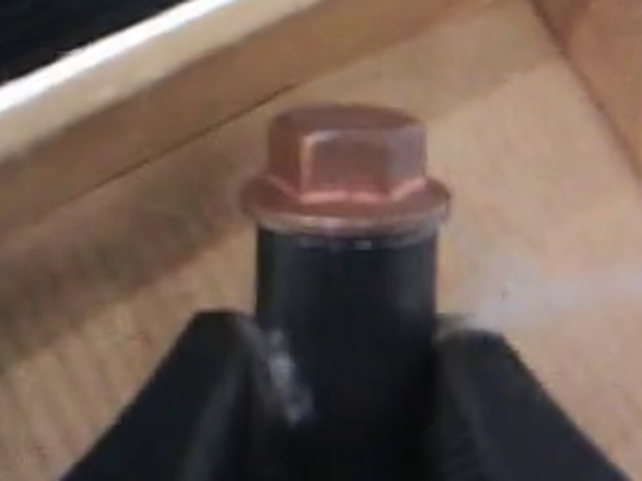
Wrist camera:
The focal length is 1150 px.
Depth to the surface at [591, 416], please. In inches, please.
8.0 in.
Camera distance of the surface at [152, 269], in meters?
0.186 m.
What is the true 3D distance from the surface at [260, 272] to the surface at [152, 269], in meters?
0.081 m.
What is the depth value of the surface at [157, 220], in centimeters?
18.7 cm.
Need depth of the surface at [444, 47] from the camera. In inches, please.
8.1 in.
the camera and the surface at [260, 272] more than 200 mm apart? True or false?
False.
